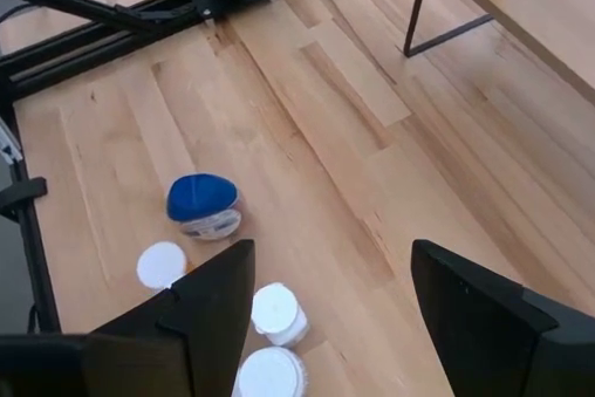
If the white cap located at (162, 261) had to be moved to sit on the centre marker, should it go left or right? Right
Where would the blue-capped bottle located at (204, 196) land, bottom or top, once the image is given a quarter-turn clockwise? Top
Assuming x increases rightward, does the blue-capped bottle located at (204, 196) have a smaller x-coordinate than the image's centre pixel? Yes
